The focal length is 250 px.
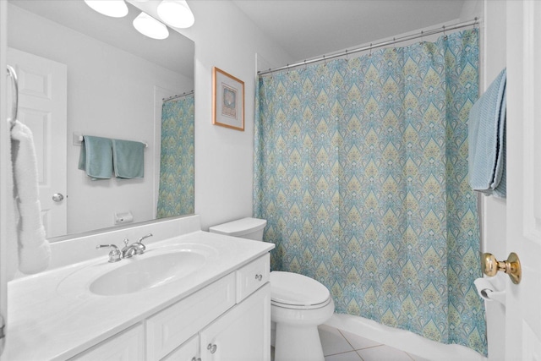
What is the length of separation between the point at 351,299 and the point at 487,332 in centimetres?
75

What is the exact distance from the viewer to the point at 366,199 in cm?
173

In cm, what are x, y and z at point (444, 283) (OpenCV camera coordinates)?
(105, 62, 150)

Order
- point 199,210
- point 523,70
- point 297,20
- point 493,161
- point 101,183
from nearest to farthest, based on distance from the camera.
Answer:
point 523,70 → point 493,161 → point 101,183 → point 199,210 → point 297,20

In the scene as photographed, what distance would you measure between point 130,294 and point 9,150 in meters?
0.49

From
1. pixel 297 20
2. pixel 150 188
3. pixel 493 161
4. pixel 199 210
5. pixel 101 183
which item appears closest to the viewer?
pixel 493 161

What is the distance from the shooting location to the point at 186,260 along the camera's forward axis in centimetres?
118

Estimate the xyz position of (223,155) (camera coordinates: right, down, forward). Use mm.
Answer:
(-341, -178, 1807)

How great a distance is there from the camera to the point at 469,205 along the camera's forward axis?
1.47m

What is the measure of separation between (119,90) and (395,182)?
5.48 ft

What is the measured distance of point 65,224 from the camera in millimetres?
988

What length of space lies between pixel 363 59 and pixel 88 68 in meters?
1.63

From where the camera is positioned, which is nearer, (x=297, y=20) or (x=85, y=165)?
(x=85, y=165)

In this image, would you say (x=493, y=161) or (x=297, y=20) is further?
(x=297, y=20)

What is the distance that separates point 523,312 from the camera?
0.50m

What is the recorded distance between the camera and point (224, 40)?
1798 mm

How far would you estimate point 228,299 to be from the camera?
990 mm

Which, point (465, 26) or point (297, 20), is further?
point (297, 20)

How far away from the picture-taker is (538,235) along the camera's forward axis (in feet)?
1.49

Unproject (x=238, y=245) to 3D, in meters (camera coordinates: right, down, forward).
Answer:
(-0.16, 0.32, 1.23)

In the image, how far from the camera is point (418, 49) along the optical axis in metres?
1.57

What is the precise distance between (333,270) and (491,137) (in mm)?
1290

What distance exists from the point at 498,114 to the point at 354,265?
4.10 feet
